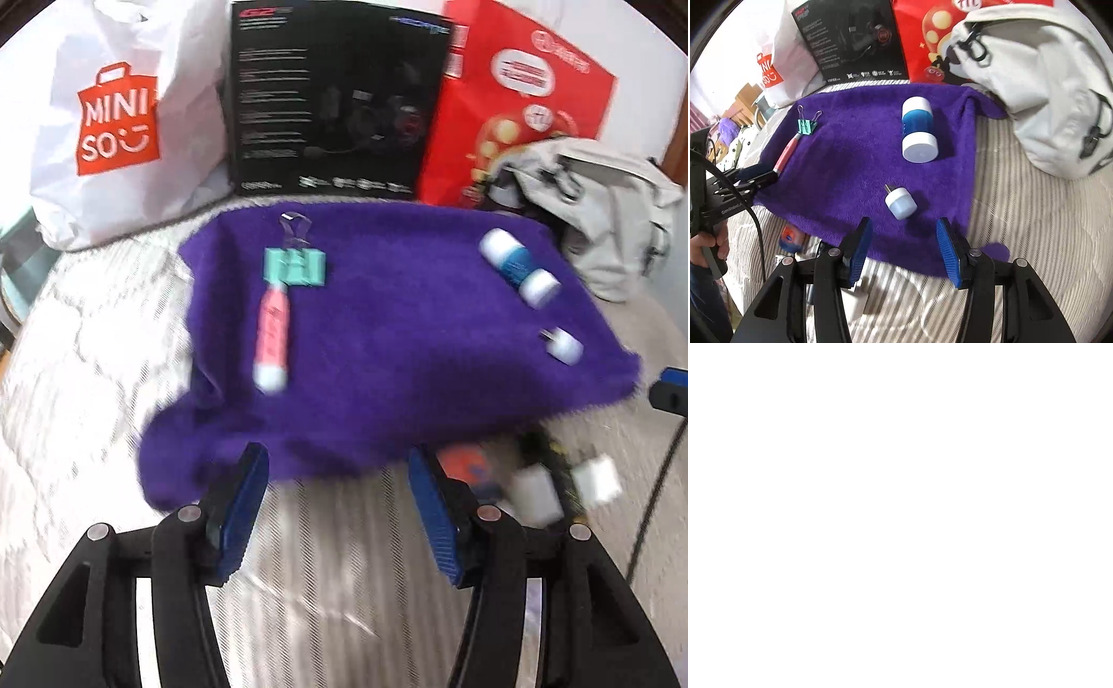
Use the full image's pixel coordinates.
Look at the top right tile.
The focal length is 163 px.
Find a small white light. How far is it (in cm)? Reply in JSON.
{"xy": [900, 203], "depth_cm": 13.9}
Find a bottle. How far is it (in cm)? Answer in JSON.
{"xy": [919, 129], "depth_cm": 15.5}
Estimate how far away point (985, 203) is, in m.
0.15
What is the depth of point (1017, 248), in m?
0.12
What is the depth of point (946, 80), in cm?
22.1
